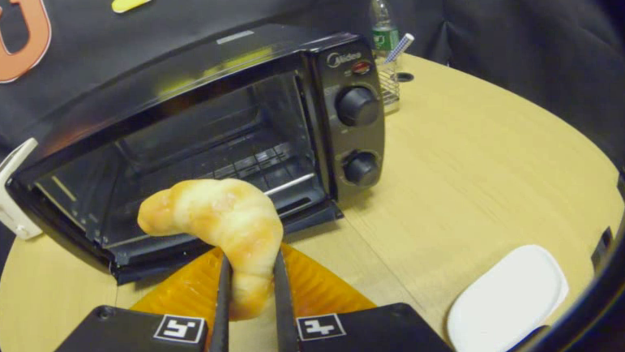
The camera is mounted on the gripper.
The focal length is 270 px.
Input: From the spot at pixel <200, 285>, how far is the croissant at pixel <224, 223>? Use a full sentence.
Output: The spot at pixel <200, 285> and the croissant at pixel <224, 223> sit about 41 millimeters from each other.
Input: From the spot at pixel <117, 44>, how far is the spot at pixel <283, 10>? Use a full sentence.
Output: The spot at pixel <117, 44> and the spot at pixel <283, 10> sit about 439 millimeters from each other.
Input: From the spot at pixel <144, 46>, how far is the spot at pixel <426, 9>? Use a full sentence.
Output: The spot at pixel <144, 46> and the spot at pixel <426, 9> sit about 977 millimeters from each other.
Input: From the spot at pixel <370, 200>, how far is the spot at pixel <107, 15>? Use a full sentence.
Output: The spot at pixel <370, 200> and the spot at pixel <107, 15> sit about 704 millimeters from each other.
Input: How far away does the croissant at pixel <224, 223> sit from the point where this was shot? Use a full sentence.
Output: In camera coordinates, the croissant at pixel <224, 223> has a depth of 127 millimeters.
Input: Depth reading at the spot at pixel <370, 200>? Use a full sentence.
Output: The estimated depth of the spot at pixel <370, 200> from the camera is 311 millimeters.
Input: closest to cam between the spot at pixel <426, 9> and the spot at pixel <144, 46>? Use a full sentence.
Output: Checking the spot at pixel <426, 9> against the spot at pixel <144, 46>, the one with less depth is the spot at pixel <144, 46>.
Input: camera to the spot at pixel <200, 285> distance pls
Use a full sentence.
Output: The distance from the camera to the spot at pixel <200, 285> is 96 millimeters.
